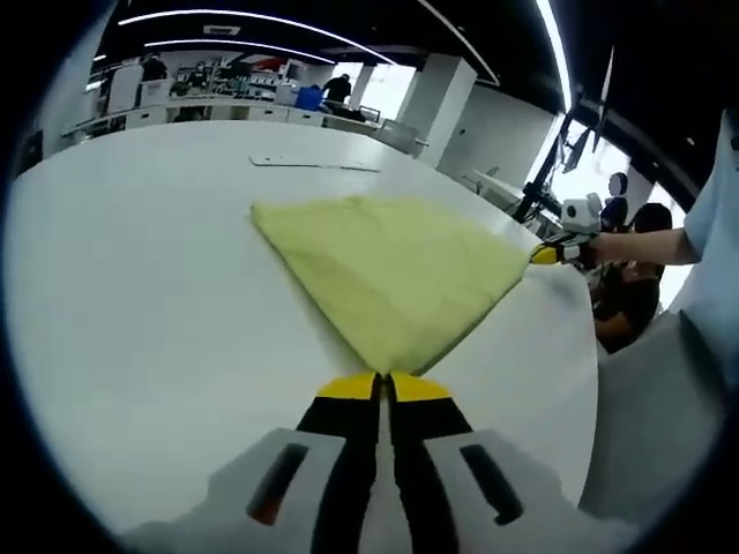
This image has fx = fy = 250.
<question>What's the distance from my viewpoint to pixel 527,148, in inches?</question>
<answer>The depth is 143.4 in.</answer>
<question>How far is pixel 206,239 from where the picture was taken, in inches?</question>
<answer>It's about 6.6 in away.</answer>
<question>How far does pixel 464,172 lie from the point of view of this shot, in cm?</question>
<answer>It's about 456.2 cm away.</answer>
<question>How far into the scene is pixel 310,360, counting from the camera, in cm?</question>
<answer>Depth: 12.6 cm.</answer>
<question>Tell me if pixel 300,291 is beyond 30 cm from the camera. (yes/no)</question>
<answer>No</answer>
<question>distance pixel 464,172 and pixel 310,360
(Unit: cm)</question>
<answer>Estimated: 521.9 cm.</answer>
